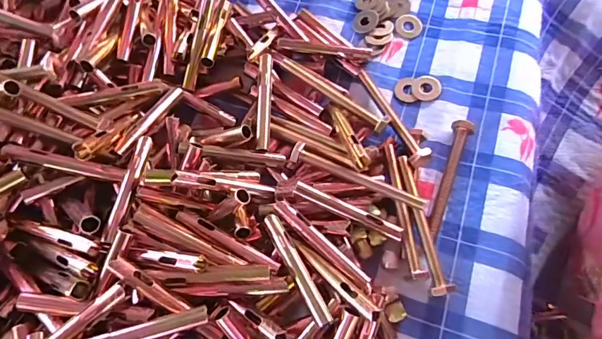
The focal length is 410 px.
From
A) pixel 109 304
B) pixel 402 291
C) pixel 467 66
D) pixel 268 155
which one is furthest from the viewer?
pixel 467 66

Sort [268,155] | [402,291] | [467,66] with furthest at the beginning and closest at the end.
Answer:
1. [467,66]
2. [268,155]
3. [402,291]

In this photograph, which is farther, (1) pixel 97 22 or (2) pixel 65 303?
(1) pixel 97 22

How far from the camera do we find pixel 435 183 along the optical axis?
12.97 inches

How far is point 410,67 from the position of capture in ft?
1.22

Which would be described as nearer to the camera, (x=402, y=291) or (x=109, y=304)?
(x=109, y=304)

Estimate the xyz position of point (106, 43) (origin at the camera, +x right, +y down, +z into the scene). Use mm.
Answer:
(-166, -108, 352)

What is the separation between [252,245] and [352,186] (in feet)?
0.29

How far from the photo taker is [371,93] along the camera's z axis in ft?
1.18

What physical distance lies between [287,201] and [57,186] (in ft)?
0.55

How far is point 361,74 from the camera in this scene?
0.37 meters

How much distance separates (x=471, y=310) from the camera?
286 mm

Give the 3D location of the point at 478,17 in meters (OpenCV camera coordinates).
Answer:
(0.164, -0.140, 0.379)

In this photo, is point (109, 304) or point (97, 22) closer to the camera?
point (109, 304)

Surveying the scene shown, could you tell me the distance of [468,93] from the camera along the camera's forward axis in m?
0.35

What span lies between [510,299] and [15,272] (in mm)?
346

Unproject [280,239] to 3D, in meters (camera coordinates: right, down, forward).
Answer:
(-0.014, 0.049, 0.285)

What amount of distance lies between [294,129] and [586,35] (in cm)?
31.2

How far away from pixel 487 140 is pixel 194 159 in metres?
0.24

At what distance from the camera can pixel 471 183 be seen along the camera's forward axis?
32.5 centimetres

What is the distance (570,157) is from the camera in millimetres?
405

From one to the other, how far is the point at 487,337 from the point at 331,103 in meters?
0.21

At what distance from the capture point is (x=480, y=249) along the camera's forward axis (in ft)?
0.99
